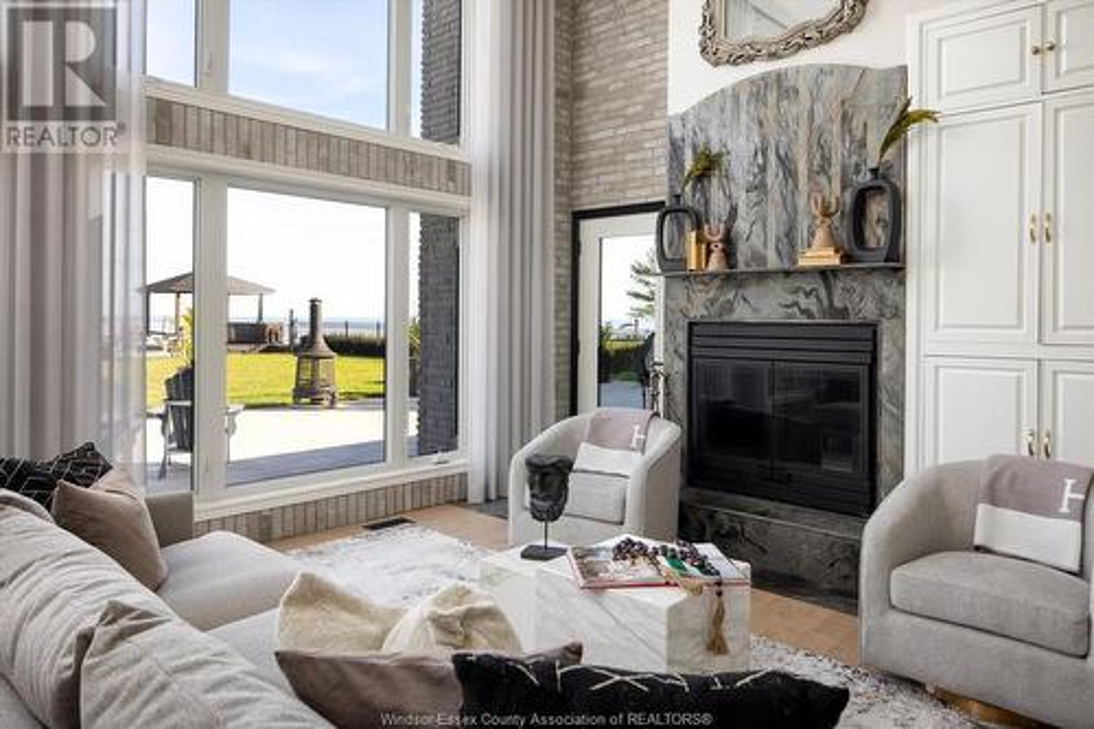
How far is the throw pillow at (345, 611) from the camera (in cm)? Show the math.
Endpoints: (277, 611), (404, 611)
True size ~ 24.0 cm
Size in the image = 404 - 277 = 127 px
Focal length ~ 750 px
Distance from the camera = focal length * true size / size in the image = 750 * 24.0 / 127 = 141.7 cm
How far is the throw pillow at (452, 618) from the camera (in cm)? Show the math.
Endpoints: (381, 646), (522, 647)
True size ~ 24.4 cm
Size in the image = sqrt((522 - 381)**2 + (647 - 646)**2) = 141 px
Distance from the camera = focal length * true size / size in the image = 750 * 24.4 / 141 = 129.8 cm
